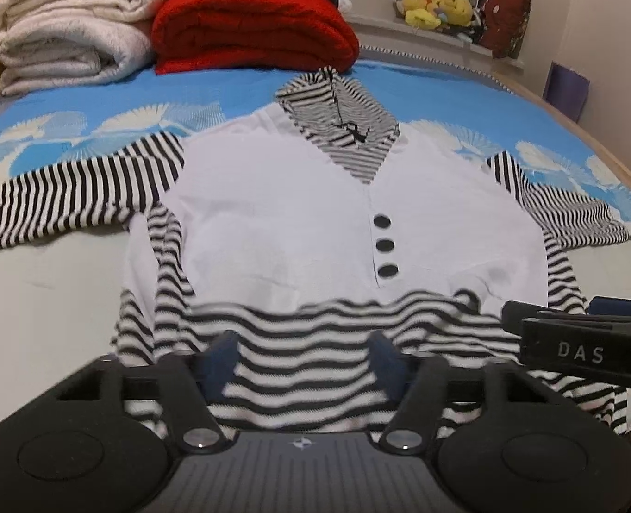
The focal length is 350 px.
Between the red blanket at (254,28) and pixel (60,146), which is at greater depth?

The red blanket at (254,28).

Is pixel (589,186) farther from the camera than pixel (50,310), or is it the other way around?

Pixel (589,186).

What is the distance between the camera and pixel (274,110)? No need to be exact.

Roughly 55 centimetres.

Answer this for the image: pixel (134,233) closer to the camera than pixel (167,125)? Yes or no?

Yes.

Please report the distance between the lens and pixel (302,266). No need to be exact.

Roughly 33 centimetres.

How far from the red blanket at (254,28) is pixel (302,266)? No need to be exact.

Roughly 75 centimetres.

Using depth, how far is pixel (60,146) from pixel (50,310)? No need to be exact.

Roughly 40 centimetres.

